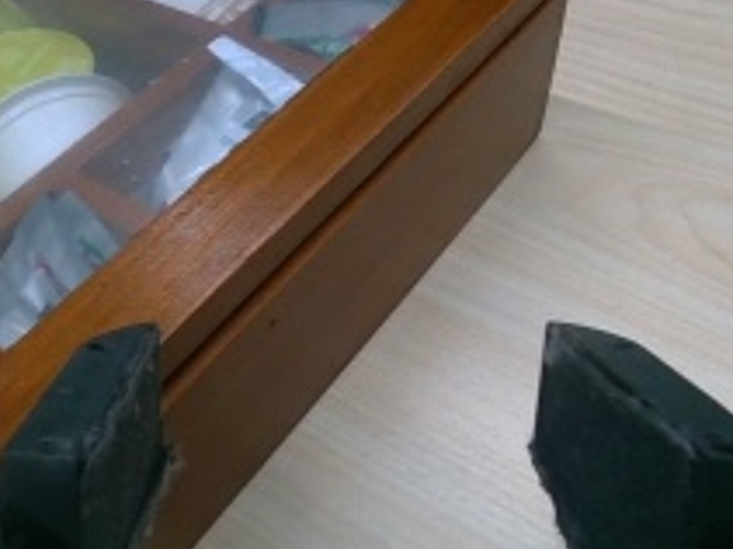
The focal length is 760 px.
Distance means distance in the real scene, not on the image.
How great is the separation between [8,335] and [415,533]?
3.79 inches

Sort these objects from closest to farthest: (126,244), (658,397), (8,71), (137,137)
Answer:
(658,397), (126,244), (137,137), (8,71)

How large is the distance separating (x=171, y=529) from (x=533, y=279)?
0.390 feet

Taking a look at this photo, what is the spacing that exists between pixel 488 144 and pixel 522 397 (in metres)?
0.071

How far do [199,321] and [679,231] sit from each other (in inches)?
5.94

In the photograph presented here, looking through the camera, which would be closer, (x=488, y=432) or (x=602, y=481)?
(x=602, y=481)

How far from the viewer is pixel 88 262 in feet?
0.487

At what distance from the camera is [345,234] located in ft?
0.537

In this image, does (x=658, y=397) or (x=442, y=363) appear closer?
(x=658, y=397)

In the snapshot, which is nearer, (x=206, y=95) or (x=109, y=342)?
(x=109, y=342)

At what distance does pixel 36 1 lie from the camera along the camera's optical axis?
8.90 inches

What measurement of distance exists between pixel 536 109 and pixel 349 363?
100 mm

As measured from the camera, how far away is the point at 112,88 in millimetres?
193

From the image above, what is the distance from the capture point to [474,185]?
8.70 inches

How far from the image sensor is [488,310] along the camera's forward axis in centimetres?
20.8

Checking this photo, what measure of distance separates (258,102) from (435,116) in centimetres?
4.2

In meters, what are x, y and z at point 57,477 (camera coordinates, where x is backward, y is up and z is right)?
(-0.065, -0.018, -0.028)

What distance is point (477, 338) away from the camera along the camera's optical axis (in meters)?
0.203

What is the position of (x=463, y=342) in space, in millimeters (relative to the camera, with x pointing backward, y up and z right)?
(-201, -18, 25)

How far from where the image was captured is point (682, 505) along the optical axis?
0.233 feet

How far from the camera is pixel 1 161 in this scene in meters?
0.179

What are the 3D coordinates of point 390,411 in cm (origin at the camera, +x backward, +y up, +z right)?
(-18.8, -3.4, 0.6)

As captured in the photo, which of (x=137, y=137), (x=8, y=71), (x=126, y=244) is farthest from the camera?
(x=8, y=71)
